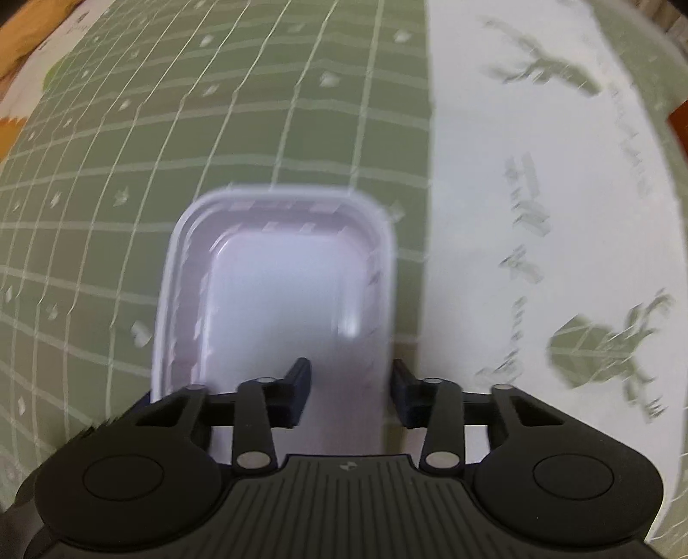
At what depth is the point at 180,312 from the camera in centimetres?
15.4

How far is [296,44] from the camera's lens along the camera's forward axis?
0.22 metres

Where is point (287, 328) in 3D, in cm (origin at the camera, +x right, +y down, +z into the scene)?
(-3.4, 2.2, 17.6)

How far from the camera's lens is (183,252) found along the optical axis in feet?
0.51

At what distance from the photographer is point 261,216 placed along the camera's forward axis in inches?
6.74

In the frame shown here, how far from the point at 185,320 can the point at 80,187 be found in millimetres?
179

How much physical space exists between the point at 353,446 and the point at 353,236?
0.12 metres

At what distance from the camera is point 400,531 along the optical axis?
3.9cm

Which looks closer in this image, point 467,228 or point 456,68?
point 467,228

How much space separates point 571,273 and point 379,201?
14.2cm

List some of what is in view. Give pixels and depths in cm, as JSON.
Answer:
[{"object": "white runner", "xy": [516, 215], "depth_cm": 19.1}, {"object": "pale rectangular tray", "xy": [275, 297], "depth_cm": 17.9}]

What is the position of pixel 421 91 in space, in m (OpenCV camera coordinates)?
(0.056, -0.152, 0.209)

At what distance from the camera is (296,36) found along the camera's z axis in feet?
0.73

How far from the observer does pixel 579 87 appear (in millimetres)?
221

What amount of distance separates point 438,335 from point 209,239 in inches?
5.60

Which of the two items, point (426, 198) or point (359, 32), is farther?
point (359, 32)

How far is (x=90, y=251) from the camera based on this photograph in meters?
0.18
